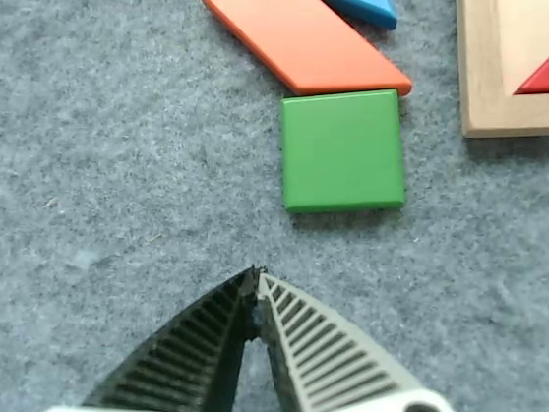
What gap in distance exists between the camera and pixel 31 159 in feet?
0.522

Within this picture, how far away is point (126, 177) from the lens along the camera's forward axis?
0.497ft

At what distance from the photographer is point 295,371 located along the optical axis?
88 millimetres

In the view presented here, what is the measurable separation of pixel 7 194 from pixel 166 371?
0.106 metres

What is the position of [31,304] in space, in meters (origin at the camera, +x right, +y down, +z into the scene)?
(-0.082, 0.033, 0.151)

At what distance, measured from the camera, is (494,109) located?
126 mm

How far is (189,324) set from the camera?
0.344 ft

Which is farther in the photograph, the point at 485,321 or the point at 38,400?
the point at 38,400

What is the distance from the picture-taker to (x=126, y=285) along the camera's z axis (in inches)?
5.75

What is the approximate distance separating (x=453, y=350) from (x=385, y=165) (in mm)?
56

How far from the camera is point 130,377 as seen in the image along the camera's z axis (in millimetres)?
88

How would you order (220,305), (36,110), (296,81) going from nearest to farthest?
(220,305), (296,81), (36,110)

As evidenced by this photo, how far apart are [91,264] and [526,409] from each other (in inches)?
5.45

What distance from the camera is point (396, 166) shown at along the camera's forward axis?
0.415 ft

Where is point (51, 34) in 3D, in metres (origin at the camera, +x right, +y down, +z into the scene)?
(-0.081, -0.062, 0.165)

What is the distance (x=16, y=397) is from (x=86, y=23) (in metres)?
0.131

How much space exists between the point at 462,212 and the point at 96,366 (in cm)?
12.4

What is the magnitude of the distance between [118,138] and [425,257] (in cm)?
10.8

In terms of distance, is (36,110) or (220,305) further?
(36,110)

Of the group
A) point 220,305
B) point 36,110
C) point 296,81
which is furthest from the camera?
point 36,110

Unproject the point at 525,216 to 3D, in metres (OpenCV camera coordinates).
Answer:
(0.073, 0.003, 0.128)

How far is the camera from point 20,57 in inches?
6.52

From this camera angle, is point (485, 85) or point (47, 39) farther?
point (47, 39)
